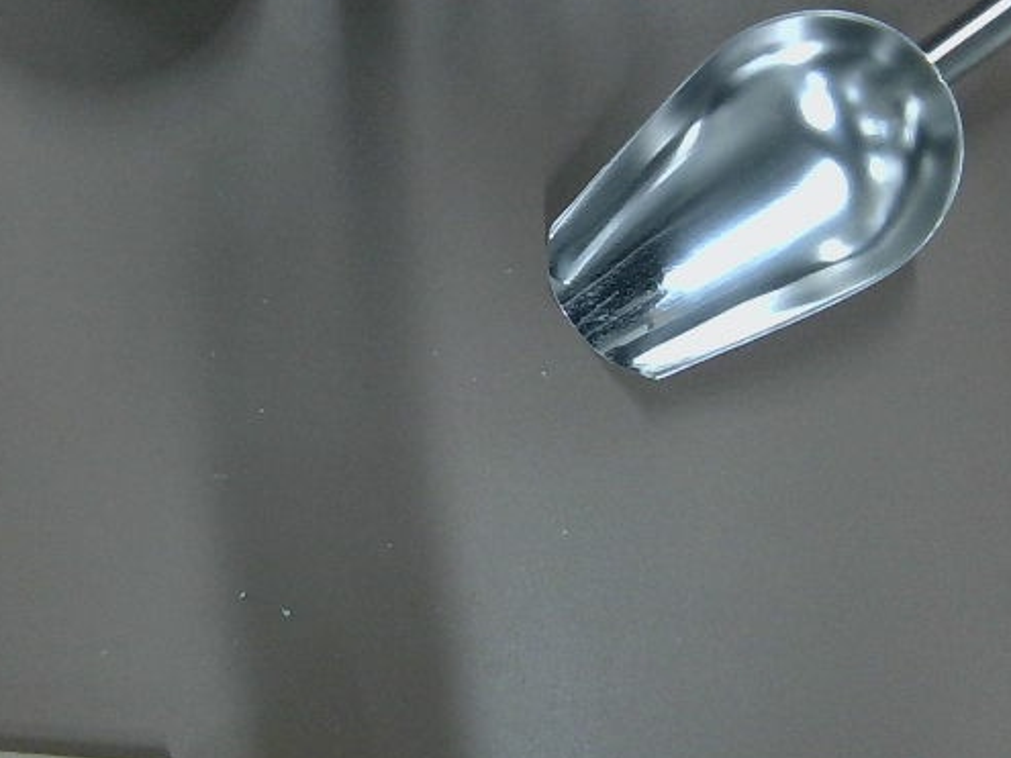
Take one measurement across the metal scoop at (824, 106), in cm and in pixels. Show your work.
Actual size ≈ 9.5 cm
Edges: (779, 17), (903, 264)
Size in pixels = √((903 - 779)² + (264 - 17)²) = 276 px
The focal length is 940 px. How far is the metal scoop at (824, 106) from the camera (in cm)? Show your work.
Distance from the camera = focal length × actual size / size in pixels = 940 × 9.5 / 276 = 32.4 cm
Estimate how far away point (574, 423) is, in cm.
37.2
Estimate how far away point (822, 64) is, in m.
0.328
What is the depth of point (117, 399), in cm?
38.9
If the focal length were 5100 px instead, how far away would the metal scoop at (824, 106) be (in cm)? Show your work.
Distance from the camera = focal length × actual size / size in pixels = 5100 × 9.5 / 276 = 175.5 cm
